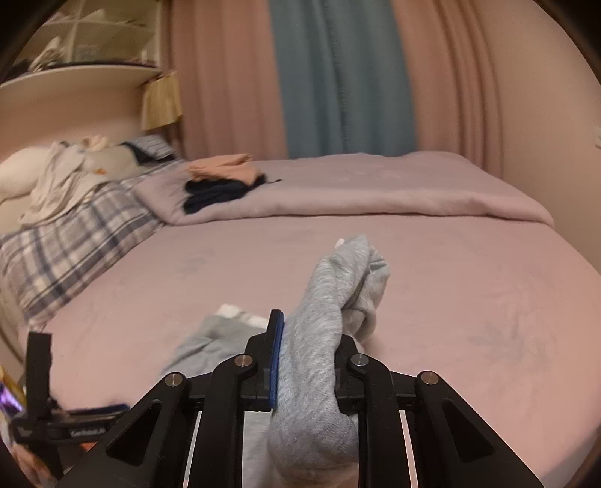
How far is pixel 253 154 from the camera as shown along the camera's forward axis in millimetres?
1214

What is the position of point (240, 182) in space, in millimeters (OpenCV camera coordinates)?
(-195, -241, 716)

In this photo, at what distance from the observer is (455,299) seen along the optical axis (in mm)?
298

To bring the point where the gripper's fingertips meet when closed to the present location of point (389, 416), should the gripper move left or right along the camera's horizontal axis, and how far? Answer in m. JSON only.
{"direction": "right", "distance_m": 0.024}

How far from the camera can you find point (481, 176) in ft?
2.146

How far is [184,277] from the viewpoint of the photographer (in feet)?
1.492

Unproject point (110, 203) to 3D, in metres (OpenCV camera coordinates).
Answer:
(-0.680, -0.190, 0.608)

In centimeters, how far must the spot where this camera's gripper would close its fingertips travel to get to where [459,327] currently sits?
25.7

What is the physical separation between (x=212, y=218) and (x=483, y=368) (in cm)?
80.0

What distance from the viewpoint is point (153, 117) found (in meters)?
1.068

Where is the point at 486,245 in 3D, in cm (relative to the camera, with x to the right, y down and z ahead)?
(42.8, -2.5, 40.6)

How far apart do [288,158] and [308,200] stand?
0.654 metres

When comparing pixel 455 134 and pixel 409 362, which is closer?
pixel 409 362

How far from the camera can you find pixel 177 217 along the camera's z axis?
0.758 metres

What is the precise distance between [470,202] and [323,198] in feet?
1.429

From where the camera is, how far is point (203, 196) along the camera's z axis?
725 mm

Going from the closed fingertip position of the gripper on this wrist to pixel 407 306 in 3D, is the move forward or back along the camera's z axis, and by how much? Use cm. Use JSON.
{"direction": "forward", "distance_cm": 18.3}

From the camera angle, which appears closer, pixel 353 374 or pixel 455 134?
pixel 353 374

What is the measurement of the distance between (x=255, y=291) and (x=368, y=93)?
3.570ft

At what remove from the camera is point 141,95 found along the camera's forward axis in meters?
1.007

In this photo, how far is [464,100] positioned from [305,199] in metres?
1.108

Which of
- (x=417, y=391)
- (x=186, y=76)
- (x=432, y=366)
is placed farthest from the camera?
(x=186, y=76)

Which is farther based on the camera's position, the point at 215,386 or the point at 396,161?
the point at 396,161

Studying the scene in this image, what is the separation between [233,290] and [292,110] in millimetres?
1046

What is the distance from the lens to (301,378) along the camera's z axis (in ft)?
0.242

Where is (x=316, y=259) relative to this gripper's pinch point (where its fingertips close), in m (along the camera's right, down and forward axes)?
(0.031, -0.030, 0.329)

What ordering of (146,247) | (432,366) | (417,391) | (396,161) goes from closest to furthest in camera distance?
(417,391)
(432,366)
(146,247)
(396,161)
